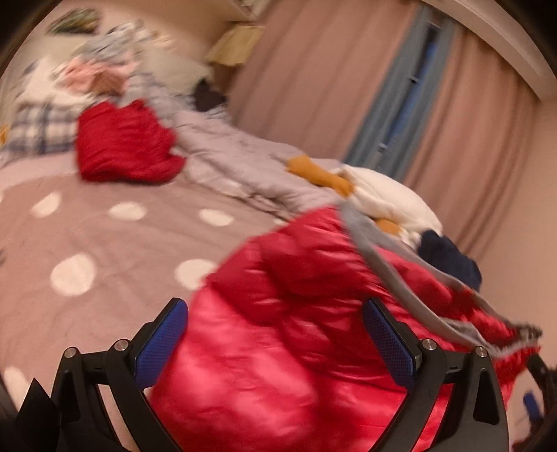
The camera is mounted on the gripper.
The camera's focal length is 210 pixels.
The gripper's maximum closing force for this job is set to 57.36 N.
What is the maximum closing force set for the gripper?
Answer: 57.36 N
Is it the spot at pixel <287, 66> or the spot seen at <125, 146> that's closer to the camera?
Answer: The spot seen at <125, 146>
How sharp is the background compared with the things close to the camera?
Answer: The background is blurry, while the nearer things are in sharper focus.
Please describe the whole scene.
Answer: A shiny red puffy garment with a grey trim lies in front of black gripper fingers with blue pads. Behind it is a bed with a pinkish-brown spotted cover, another red puffy item, and assorted clothes and bedding. Pinkish-brown and blue-grey curtains hang in the background.
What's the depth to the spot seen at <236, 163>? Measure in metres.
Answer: About 0.68 meters
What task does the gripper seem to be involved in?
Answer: Handling or folding clothing on a bed
